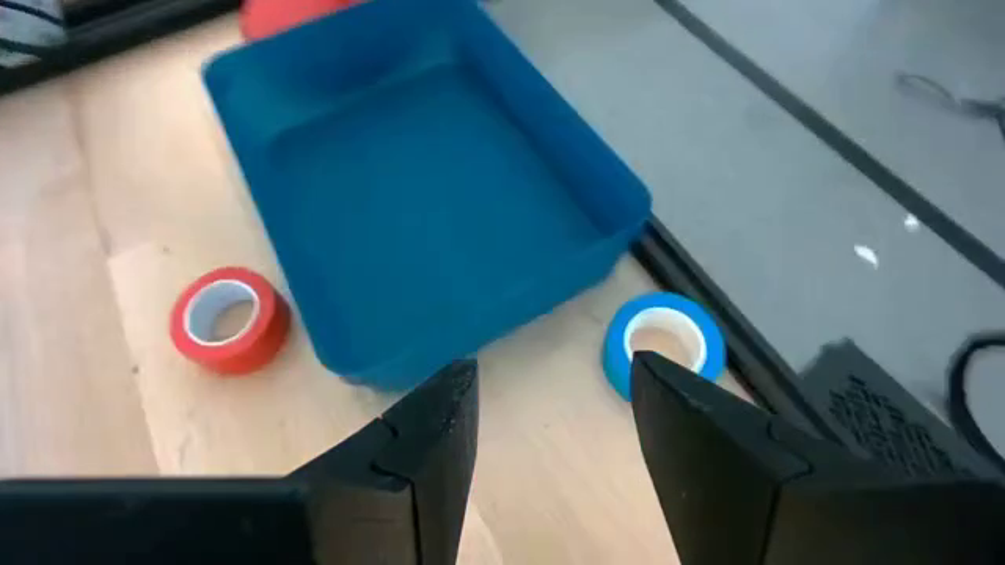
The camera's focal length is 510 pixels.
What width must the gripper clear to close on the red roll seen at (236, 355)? About 6.5 centimeters across.
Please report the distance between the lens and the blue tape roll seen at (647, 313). Somewhere near 28.2 centimeters.
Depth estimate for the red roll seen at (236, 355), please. The red roll seen at (236, 355) sits about 28.2 centimeters away.
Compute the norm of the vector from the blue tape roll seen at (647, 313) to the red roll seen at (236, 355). Around 22.9 centimeters.
